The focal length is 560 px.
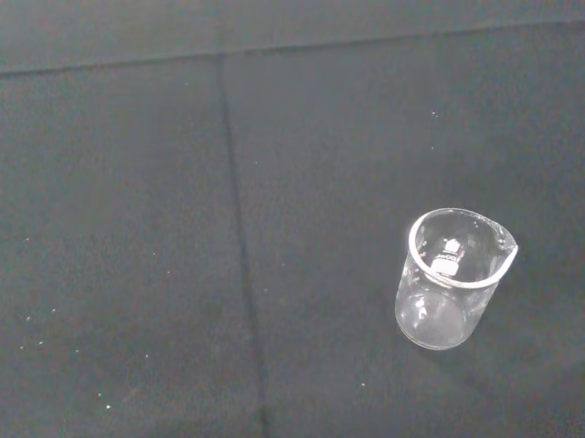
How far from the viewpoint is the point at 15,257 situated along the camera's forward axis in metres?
0.387

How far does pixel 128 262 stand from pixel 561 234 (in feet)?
1.010

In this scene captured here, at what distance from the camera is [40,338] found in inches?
13.71

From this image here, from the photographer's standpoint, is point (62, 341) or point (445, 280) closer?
point (445, 280)

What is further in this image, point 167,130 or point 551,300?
point 167,130

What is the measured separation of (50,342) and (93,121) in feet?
0.682

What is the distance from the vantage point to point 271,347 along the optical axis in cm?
34.6

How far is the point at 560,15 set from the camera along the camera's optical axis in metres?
0.601

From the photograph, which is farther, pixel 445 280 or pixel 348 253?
pixel 348 253

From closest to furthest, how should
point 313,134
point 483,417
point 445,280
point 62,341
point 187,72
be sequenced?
point 445,280 < point 483,417 < point 62,341 < point 313,134 < point 187,72

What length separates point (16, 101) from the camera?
0.494 meters

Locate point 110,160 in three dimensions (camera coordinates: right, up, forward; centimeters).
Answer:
(-14.8, 4.8, 44.9)

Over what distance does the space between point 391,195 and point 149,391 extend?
22.3 cm

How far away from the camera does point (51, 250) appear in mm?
391

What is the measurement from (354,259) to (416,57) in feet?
0.843

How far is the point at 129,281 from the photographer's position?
375 millimetres

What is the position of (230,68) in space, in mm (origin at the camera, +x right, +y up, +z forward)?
(-61, 144, 531)

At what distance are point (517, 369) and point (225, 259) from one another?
199mm

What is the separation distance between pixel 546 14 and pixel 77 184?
1.658 ft

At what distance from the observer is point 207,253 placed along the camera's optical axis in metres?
0.391

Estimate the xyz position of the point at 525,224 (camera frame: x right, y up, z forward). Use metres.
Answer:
(0.168, -0.004, 0.412)

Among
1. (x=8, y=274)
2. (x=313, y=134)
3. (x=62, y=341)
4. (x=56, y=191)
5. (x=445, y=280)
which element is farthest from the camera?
(x=313, y=134)

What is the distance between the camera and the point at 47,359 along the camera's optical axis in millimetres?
340
